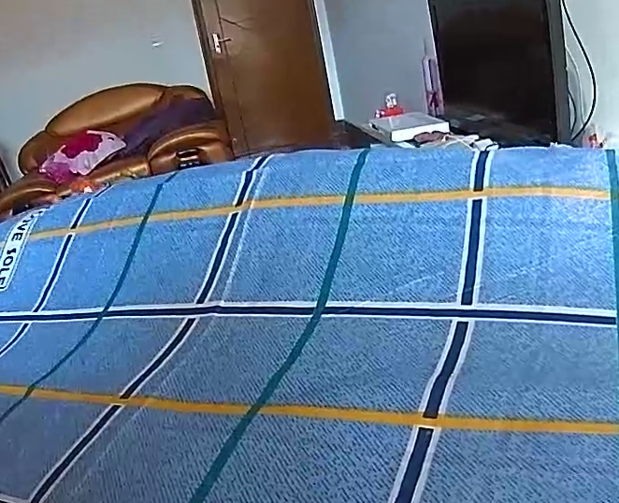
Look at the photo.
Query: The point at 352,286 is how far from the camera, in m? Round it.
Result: It's 0.31 metres away.
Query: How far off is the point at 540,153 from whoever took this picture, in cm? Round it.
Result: The camera is 33 centimetres from the point at 540,153.
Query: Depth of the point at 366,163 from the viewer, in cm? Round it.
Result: It's roughly 37 centimetres from the lens.
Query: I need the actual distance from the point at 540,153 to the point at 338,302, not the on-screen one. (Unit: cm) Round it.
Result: 15 centimetres or so.
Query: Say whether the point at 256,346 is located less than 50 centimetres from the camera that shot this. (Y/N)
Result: Y
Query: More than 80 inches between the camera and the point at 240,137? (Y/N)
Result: Y
